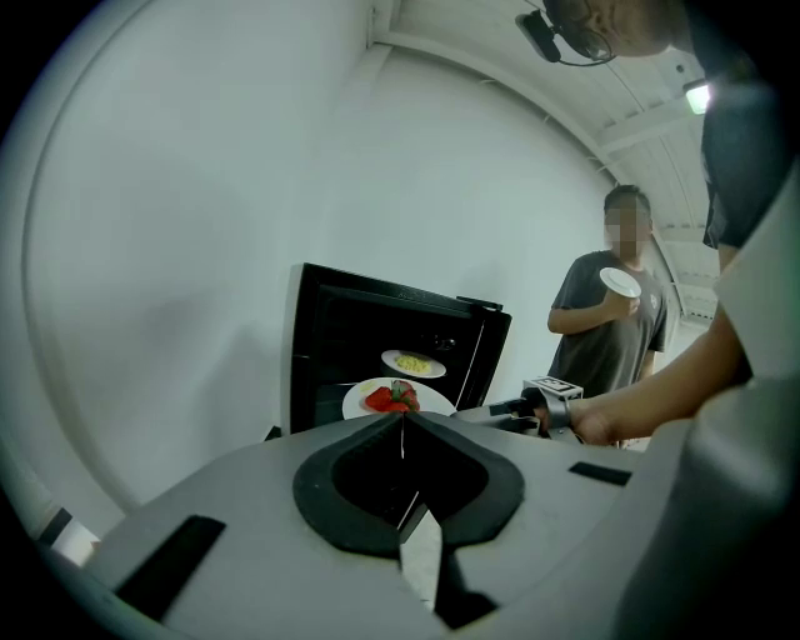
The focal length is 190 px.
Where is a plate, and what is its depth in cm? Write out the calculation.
Position in the image: (438, 370)
Edge pixels: (382, 357), (445, 373)
Span in the image = sqrt((445 - 382)^2 + (373 - 357)^2) = 65 px
Actual span: about 14.9 cm
Distance from the camera = focal length * actual span / span in the image = 190 * 14.9 / 65 = 43.6 cm
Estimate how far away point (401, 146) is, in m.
0.819
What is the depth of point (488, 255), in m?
1.043
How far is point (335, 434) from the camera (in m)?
0.078
